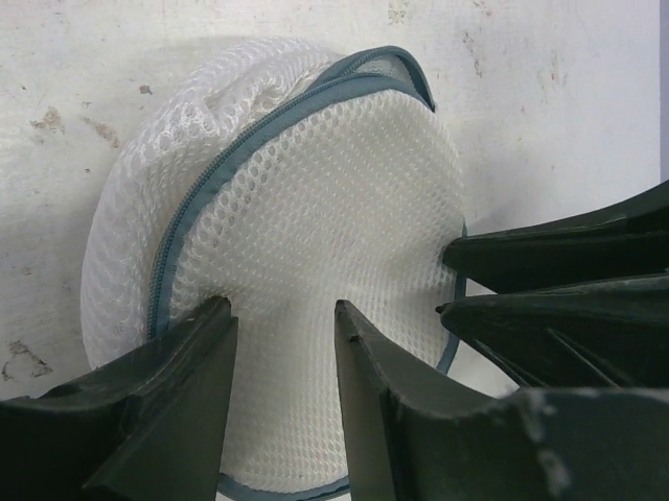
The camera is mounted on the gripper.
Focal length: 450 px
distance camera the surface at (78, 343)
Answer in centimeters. approx. 13.7 cm
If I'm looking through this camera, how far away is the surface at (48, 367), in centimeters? approx. 13.1 cm
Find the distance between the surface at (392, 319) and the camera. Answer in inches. approx. 8.1 in
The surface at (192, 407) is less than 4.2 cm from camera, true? no
